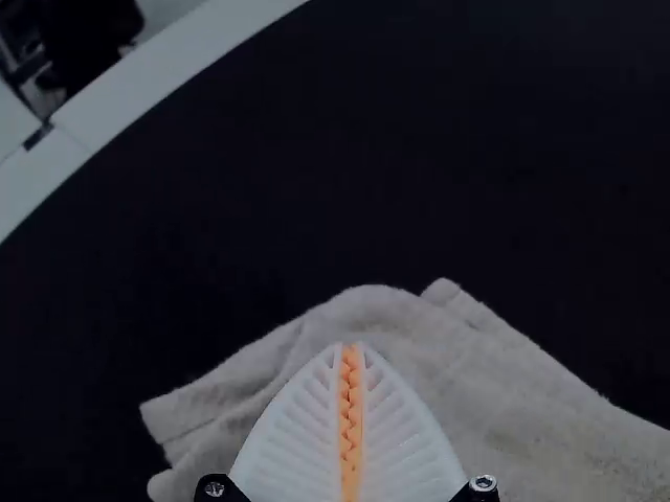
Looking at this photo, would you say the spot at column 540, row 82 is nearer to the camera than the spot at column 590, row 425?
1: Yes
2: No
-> 2
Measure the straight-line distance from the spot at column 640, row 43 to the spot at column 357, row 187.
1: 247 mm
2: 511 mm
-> 1
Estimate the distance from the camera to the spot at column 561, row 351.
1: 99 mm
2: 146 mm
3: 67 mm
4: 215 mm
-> 4
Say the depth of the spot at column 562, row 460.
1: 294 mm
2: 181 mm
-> 2
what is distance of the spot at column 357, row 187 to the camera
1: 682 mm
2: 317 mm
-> 2
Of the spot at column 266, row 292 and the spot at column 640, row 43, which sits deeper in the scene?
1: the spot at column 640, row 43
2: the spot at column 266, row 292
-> 1
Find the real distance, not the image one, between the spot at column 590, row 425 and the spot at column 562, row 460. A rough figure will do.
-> 16 mm
